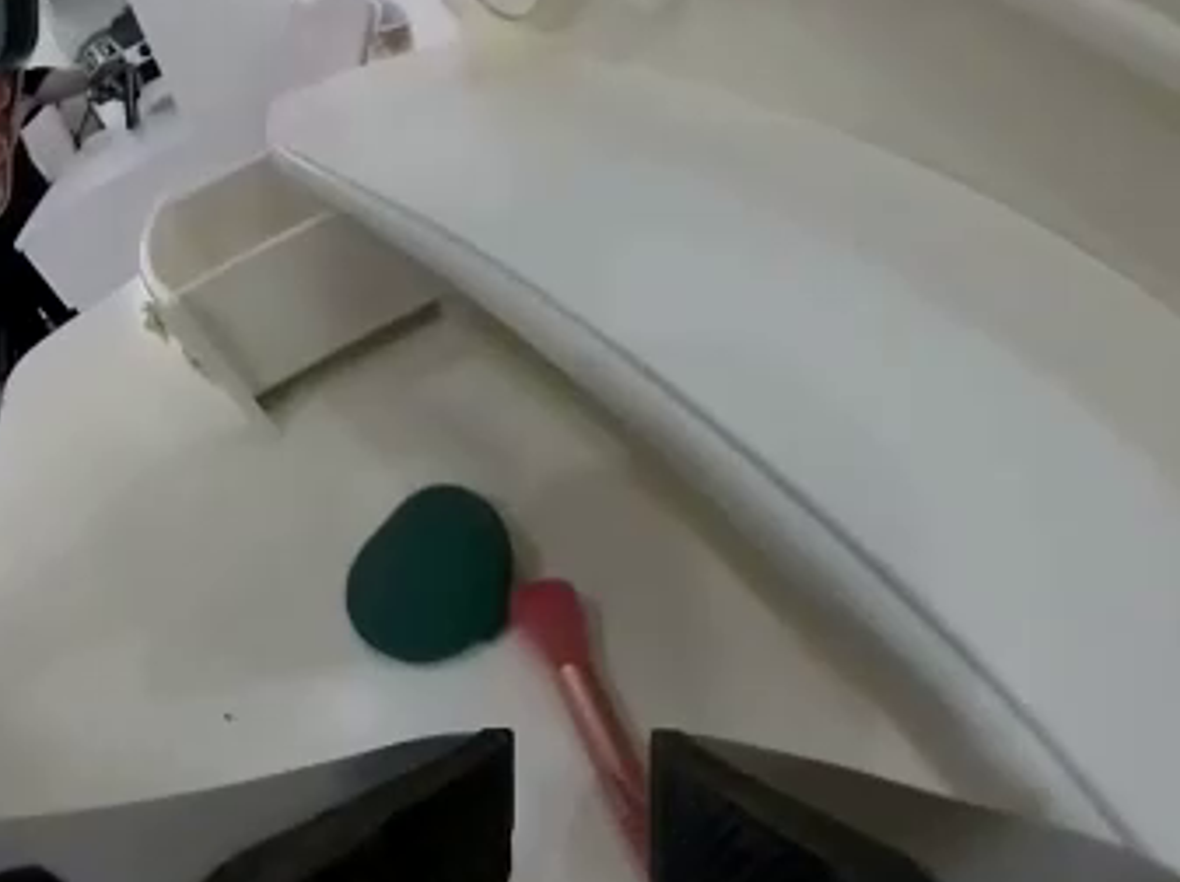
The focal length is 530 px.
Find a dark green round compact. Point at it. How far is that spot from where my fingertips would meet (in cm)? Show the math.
Where the fingertips would meet: pixel (548, 723), depth ≈ 10.7 cm
Dark green round compact: pixel (428, 582), depth ≈ 15.6 cm
Forward = object depth - fingertip depth = 15.6 - 10.7 = 4.9 cm
Right of the fingertips ≈ -4.0 cm
Down from the fingertips ≈ -2.0 cm
Straight-line distance = sqrt(forward^2 + right^2 + down^2) = sqrt(4.9^2 + (-4.0)^2 + (-2.0)^2) = 6.6 cm
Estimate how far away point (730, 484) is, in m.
0.077
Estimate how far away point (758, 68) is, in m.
0.144
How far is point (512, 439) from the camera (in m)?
0.198
